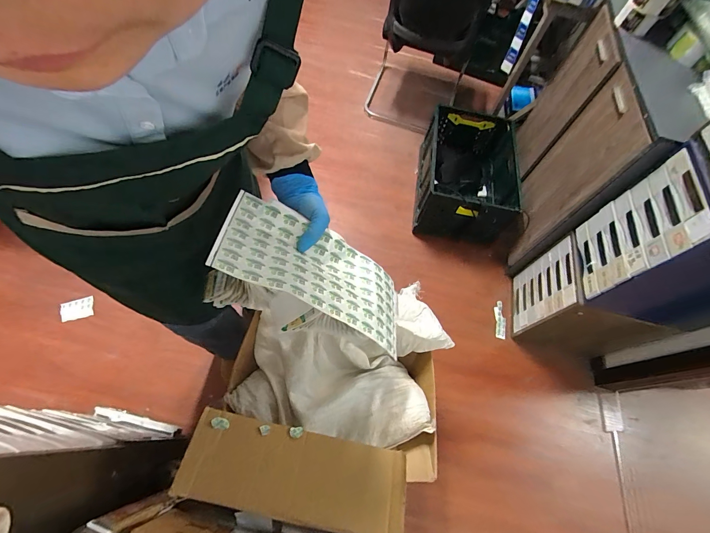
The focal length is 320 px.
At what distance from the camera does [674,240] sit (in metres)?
0.745

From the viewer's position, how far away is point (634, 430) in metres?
1.137

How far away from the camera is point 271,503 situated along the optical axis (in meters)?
0.570

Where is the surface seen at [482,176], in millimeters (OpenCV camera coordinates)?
(663, -466, 1656)

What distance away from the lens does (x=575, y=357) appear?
125.3 cm

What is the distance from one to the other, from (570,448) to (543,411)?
134 millimetres

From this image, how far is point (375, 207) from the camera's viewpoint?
1.654 metres

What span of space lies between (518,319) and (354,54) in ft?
6.160

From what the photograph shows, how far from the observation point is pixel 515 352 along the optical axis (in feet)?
4.315

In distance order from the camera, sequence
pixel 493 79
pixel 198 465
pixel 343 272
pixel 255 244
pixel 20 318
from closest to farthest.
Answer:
pixel 255 244 < pixel 343 272 < pixel 198 465 < pixel 20 318 < pixel 493 79

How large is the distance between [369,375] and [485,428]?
0.576 meters

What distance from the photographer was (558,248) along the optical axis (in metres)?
1.175

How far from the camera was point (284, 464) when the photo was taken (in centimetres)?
61.0

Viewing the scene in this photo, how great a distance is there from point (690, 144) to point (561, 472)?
106.1 centimetres

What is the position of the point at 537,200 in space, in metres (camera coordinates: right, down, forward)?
(0.749, -0.271, 1.314)

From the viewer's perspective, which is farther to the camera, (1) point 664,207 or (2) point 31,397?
(2) point 31,397

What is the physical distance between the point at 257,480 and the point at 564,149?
146.0 centimetres

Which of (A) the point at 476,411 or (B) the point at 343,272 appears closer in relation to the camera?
(B) the point at 343,272

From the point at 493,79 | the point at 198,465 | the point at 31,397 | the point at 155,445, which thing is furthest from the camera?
the point at 493,79

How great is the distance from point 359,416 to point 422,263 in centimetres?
86.2

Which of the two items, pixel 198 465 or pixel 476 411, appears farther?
pixel 476 411

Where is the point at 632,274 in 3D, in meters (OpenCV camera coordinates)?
(0.750, 0.022, 0.862)

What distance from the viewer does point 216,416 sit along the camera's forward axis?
626 millimetres
